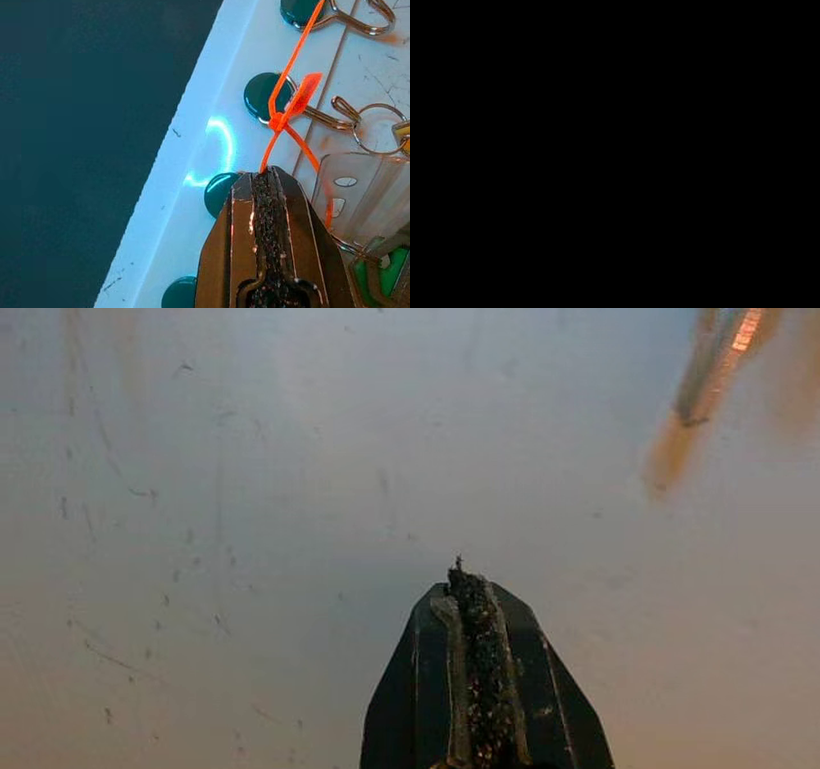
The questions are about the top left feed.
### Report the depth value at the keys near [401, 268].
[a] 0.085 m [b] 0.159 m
[a] 0.085 m

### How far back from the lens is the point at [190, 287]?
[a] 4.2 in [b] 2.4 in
[a] 4.2 in

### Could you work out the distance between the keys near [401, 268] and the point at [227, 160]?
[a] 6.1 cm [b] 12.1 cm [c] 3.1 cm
[a] 6.1 cm

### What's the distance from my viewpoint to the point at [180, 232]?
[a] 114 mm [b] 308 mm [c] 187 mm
[a] 114 mm

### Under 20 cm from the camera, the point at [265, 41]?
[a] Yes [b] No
[a] Yes

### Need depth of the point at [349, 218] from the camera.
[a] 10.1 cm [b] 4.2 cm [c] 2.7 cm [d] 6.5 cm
[a] 10.1 cm

